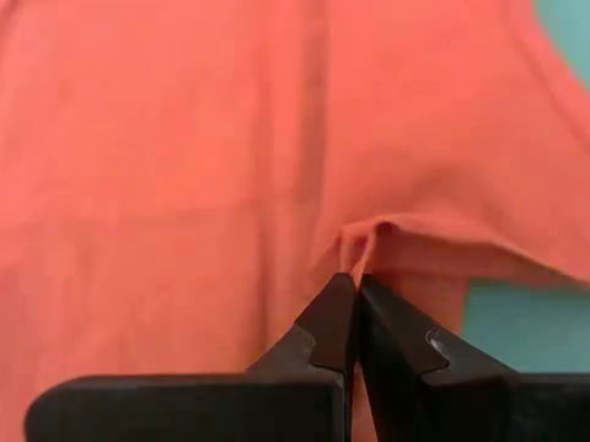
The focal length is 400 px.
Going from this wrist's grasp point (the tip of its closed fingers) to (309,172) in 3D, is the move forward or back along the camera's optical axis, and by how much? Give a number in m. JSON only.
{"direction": "forward", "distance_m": 0.043}

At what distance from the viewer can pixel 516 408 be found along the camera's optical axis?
35mm

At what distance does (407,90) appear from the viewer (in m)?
0.15

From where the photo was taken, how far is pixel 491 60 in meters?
0.14

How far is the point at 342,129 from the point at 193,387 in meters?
0.13

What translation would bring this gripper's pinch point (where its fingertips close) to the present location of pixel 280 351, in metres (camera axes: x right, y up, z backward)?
(-0.018, -0.001, 0.044)

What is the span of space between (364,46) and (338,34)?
1.2 centimetres

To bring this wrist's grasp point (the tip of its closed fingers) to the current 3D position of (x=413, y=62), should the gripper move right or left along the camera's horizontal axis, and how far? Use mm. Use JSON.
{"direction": "right", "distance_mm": 30}

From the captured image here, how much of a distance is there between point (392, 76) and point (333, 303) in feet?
0.34

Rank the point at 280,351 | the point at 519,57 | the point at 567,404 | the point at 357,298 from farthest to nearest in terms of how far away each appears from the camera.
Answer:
the point at 519,57 > the point at 357,298 > the point at 280,351 > the point at 567,404

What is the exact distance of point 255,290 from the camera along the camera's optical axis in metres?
0.14

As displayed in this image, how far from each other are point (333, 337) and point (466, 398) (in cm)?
2.9

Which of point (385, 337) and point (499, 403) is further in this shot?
point (385, 337)

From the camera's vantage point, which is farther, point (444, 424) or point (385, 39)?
point (385, 39)

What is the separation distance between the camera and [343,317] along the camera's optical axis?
78 millimetres

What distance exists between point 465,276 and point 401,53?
8.9cm

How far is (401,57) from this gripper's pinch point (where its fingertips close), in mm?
99

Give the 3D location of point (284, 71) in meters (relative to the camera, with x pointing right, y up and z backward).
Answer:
(-0.004, 0.061, -0.163)

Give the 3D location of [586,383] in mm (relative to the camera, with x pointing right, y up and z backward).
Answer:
(26, -15, -34)

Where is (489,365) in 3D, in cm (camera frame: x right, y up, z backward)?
(2.9, -2.2, -5.8)

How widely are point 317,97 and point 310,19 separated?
36 mm

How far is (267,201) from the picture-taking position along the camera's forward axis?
5.96 inches

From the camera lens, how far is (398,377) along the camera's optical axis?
67 millimetres

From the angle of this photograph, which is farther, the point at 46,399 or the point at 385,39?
the point at 385,39

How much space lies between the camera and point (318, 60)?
0.529 ft

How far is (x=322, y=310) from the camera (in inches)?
3.21

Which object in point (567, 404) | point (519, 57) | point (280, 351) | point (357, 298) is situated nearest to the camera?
point (567, 404)
